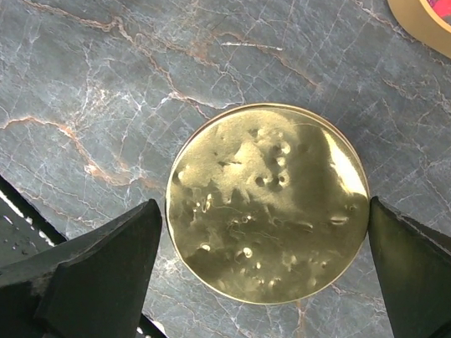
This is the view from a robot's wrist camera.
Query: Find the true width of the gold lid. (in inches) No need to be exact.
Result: 3
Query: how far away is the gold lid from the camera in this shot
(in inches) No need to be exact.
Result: 6
